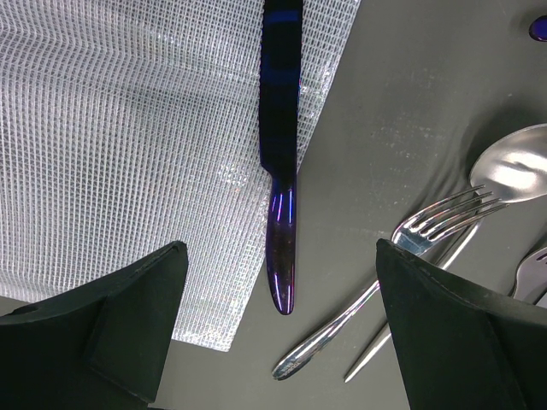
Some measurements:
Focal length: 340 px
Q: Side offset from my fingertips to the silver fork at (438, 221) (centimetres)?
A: right: 9.1 centimetres
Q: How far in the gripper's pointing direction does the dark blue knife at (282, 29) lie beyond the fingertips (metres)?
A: 0.073 metres
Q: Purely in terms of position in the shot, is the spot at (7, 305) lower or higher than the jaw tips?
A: lower
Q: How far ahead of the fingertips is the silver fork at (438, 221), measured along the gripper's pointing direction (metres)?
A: 0.036 metres
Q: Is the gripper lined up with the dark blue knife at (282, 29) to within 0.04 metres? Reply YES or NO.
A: NO
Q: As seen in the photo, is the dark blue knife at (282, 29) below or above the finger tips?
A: above
